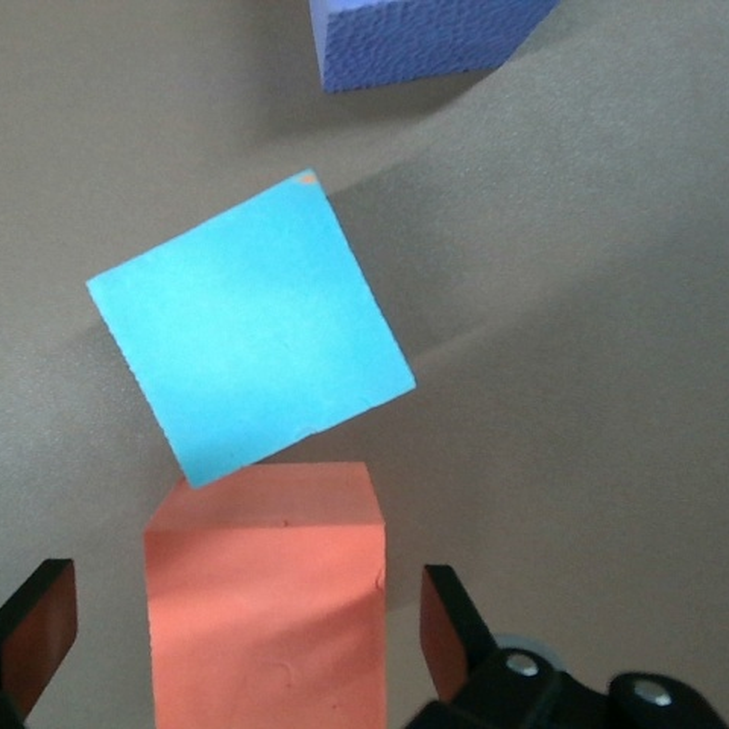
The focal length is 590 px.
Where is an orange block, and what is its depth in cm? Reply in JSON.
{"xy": [266, 561], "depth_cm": 14.2}
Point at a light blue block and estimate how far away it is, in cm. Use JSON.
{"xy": [248, 327], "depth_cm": 14.1}
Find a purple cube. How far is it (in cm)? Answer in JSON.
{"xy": [369, 41], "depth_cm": 15.4}
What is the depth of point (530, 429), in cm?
20.2
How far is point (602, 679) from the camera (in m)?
0.212
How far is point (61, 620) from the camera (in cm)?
14.2
